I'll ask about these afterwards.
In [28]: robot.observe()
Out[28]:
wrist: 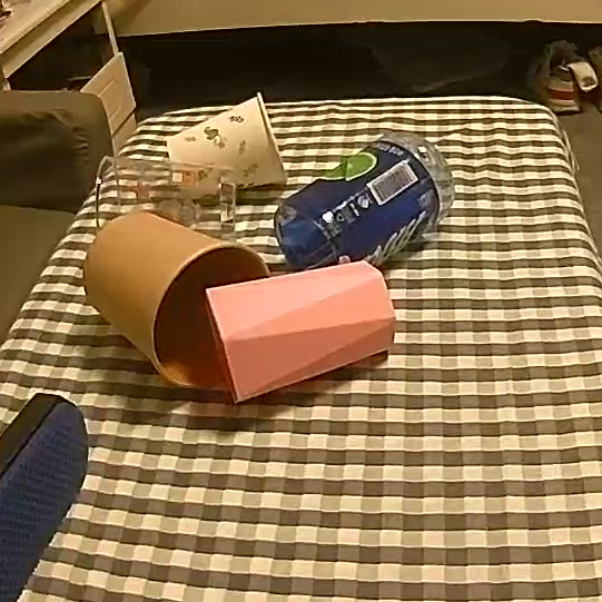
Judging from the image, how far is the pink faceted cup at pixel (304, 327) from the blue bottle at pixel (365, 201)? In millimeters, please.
100 mm
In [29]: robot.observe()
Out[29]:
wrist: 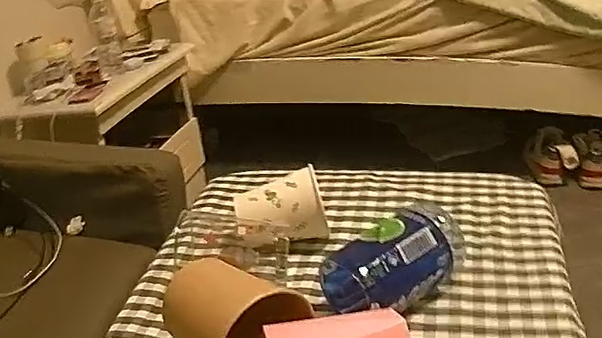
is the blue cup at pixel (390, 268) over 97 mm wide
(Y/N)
N
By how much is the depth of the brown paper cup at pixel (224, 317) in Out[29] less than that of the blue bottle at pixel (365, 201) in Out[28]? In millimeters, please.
77 mm
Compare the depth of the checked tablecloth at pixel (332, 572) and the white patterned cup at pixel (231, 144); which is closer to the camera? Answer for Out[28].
the checked tablecloth
